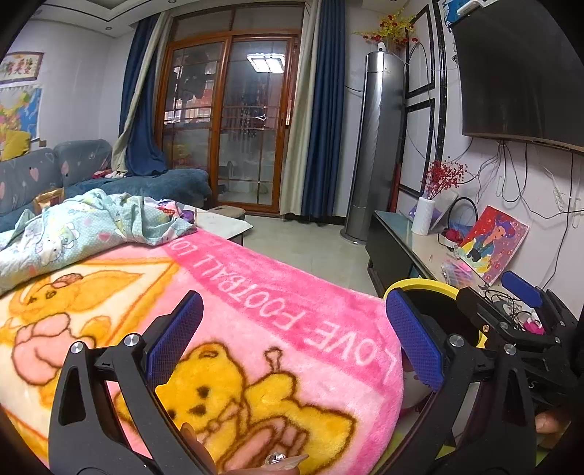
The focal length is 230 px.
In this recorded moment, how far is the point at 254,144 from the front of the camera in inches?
94.00

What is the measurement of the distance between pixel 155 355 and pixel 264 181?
2.555 m

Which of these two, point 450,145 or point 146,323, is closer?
point 146,323

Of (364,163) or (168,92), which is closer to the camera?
(364,163)

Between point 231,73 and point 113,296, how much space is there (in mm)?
2679

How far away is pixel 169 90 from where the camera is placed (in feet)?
6.933

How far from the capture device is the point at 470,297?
11.6 centimetres

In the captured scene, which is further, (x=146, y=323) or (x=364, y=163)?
(x=364, y=163)

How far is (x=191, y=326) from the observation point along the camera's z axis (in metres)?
0.093

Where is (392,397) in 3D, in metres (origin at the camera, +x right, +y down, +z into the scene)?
(0.110, 0.180, 0.179)

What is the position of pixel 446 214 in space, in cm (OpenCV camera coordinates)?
(91.0, -10.9, 109.8)

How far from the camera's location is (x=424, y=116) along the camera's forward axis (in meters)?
1.380

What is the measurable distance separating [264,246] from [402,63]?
2.076m

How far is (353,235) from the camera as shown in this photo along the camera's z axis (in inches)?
79.39

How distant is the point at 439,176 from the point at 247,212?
6.485 feet

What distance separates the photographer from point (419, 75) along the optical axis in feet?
4.394

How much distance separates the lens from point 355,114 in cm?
197.1
